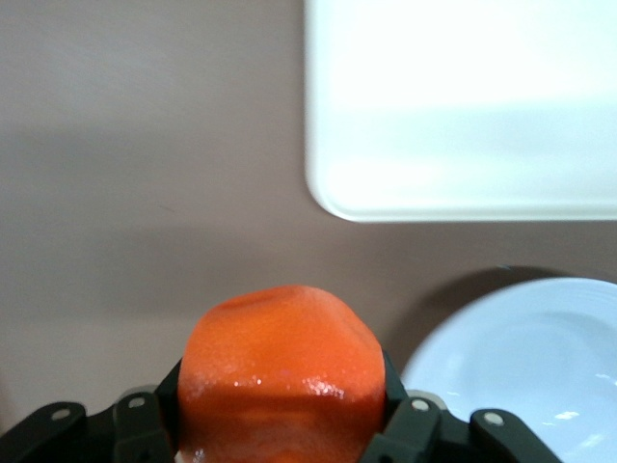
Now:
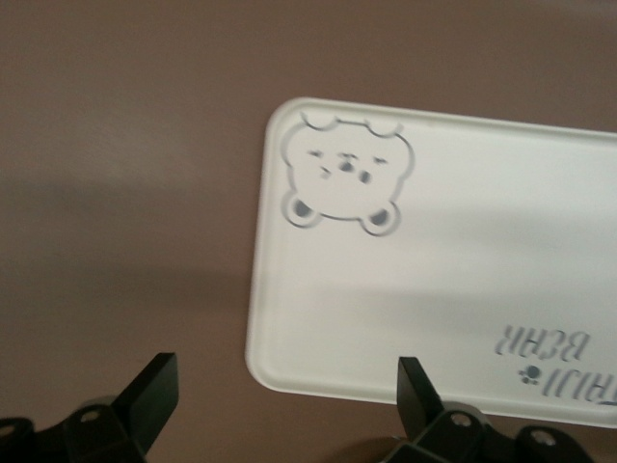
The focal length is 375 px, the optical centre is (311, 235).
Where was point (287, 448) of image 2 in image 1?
[366, 294]
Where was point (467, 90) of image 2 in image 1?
out of view
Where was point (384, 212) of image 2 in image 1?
out of view
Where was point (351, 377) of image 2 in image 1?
[446, 193]
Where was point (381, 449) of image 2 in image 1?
[483, 282]
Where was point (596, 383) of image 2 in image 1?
out of view
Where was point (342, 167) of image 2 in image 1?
out of view
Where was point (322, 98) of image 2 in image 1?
out of view
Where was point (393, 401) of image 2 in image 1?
[502, 219]
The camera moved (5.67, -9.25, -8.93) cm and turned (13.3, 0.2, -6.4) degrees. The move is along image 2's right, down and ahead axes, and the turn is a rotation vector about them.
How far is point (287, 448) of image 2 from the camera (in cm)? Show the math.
Match in image 1: (366, 294)
Lens distortion: small
Without the rotation = (366, 294) rotated by (-13.3, -0.2, 6.4) degrees = (356, 394)
Disparity in x = 356 − 287 = 69 px
Pixels from centre = 356 − 311 = 45 px
Depth = (focal length × move right − pixels from centre × move ahead) ÷ disparity = (375 × 5.67 − 45 × (-8.93)) ÷ 69 = (2126.25 − (-401.85)) ÷ 69 = 2528.1 ÷ 69 = 36.6 cm
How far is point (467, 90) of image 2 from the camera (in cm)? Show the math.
Match in image 1: out of view, so can't triangulate
Depth by eye ≈ 32.2 cm
